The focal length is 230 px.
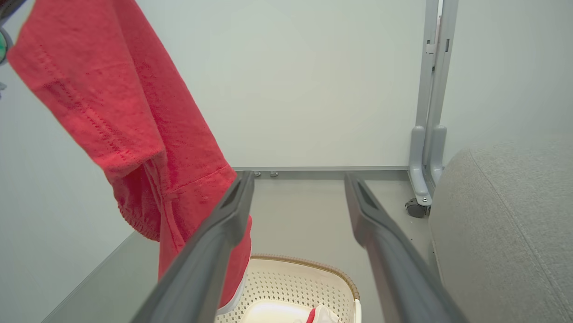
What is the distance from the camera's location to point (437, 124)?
745 mm

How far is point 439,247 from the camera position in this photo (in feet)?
1.48

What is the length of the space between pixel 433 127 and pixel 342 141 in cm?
30.6

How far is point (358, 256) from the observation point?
64.8 centimetres

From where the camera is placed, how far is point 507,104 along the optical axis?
25.97 inches

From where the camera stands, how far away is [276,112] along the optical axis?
883 millimetres

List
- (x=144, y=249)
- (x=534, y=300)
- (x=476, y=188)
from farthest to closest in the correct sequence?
1. (x=144, y=249)
2. (x=476, y=188)
3. (x=534, y=300)

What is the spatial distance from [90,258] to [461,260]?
2.969 ft

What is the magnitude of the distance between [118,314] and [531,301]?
0.88m

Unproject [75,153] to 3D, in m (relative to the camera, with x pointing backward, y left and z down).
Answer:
(-0.619, 0.582, -0.022)

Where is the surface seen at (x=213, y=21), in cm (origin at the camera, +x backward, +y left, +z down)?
(-76.6, 24.8, -47.7)

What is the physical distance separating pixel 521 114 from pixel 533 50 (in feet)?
0.61

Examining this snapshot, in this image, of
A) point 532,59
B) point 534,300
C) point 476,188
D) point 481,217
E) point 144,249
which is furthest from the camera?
point 144,249

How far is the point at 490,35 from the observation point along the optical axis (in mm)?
594

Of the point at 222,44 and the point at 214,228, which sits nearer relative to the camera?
the point at 214,228

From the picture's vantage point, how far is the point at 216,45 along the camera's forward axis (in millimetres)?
806

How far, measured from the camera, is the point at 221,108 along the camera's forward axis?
0.94m

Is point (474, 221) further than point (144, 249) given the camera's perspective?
No

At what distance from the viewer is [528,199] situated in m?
0.29

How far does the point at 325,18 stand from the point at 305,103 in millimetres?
273

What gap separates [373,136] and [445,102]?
0.800ft

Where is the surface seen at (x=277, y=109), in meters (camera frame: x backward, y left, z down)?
(-0.876, 0.033, -0.197)

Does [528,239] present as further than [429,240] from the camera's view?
No
